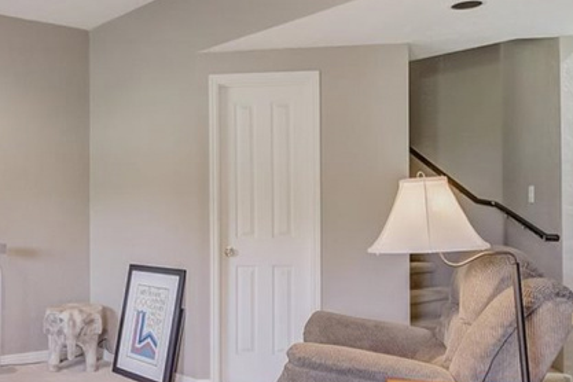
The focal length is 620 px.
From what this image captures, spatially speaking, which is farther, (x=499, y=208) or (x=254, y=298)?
(x=499, y=208)

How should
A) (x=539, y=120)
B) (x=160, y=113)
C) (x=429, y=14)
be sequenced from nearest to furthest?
(x=429, y=14), (x=160, y=113), (x=539, y=120)

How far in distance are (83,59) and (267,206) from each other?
1.95m

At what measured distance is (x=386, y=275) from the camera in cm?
413

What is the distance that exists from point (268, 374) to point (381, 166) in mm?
1503

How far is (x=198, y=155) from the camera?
4077mm

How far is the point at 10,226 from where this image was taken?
4.30 m

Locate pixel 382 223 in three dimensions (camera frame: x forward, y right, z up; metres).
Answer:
(4.10, 0.55, -0.20)

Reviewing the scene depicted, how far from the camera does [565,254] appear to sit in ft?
15.6

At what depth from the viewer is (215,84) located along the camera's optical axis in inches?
161

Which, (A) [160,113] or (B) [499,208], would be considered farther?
(B) [499,208]

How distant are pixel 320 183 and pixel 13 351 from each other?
99.5 inches

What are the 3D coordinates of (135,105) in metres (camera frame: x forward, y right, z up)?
(4.45, -1.11, 0.63)

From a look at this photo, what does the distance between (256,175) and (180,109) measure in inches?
26.4

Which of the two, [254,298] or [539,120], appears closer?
[254,298]

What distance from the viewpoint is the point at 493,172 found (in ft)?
17.6

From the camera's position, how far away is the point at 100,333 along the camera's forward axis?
4.42 metres

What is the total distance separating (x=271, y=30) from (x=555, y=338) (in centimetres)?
214

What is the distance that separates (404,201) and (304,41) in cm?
167

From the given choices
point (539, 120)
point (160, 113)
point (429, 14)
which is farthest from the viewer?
point (539, 120)

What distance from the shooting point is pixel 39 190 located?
4.48m

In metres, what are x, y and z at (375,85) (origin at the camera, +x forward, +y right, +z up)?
(4.15, 0.51, 0.65)

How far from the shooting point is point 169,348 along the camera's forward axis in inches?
158
